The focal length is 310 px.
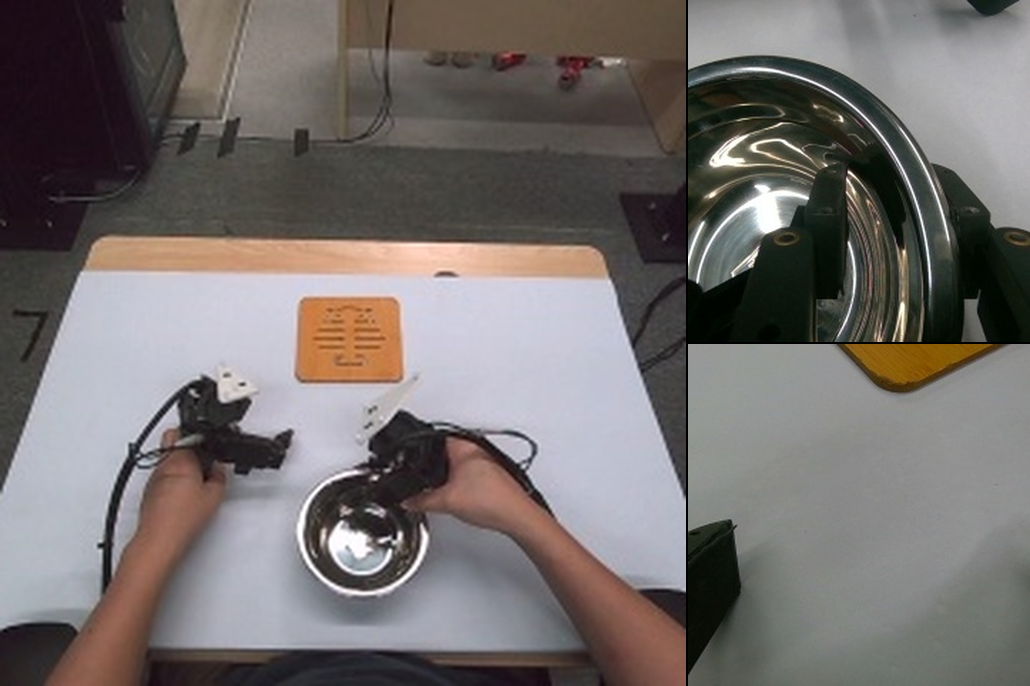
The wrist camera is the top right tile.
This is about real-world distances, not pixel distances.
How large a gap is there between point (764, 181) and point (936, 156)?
0.069 metres

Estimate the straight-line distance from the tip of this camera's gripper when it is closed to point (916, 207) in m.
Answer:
0.044

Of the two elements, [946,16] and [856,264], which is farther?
[946,16]

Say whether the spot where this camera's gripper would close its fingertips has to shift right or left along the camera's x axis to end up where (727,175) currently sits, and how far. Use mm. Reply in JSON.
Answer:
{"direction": "left", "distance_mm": 59}

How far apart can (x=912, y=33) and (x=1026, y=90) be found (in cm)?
5.9

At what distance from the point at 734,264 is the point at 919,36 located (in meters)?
0.127

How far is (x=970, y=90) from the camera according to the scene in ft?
0.426

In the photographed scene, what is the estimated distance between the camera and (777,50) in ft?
0.553

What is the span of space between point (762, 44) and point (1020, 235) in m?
0.162

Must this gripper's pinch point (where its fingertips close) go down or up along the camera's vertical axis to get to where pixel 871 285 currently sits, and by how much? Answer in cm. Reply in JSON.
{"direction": "down", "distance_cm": 2.7}

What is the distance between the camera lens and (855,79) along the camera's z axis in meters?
0.148

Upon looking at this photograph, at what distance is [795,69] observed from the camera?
0.281 feet

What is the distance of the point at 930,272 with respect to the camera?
0.063 metres

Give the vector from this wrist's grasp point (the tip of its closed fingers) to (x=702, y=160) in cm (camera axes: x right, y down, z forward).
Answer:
(-6.7, -1.0, 0.3)

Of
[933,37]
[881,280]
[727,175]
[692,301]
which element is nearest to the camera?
[692,301]

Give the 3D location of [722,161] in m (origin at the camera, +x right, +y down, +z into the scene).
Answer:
(-0.051, -0.003, 0.117)

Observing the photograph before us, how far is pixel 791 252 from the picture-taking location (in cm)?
6.4

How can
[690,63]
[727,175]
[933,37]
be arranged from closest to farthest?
[727,175], [933,37], [690,63]

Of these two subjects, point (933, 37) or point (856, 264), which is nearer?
point (856, 264)

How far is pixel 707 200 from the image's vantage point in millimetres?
121

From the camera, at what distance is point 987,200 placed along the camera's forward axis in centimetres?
11.4

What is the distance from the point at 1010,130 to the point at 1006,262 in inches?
2.91

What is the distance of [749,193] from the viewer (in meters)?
0.121

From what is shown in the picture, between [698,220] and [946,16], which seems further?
[946,16]

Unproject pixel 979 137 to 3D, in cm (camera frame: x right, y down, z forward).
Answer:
(4.8, -1.3, 12.2)

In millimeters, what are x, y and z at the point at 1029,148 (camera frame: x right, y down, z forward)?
(64, -8, 116)
